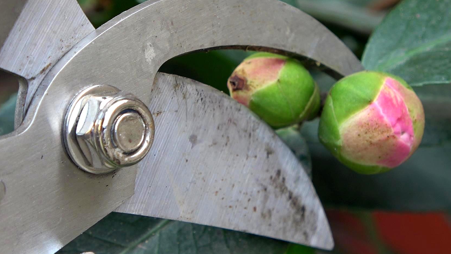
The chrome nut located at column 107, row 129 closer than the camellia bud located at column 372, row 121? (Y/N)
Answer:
Y
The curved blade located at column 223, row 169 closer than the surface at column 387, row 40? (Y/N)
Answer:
Y
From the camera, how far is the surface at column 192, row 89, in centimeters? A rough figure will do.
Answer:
about 14 centimeters
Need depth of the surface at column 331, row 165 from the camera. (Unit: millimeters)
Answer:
about 211 millimeters
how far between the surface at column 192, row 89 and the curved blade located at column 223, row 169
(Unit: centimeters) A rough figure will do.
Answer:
about 2 centimeters
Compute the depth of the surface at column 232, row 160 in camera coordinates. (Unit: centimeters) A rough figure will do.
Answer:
about 15 centimeters
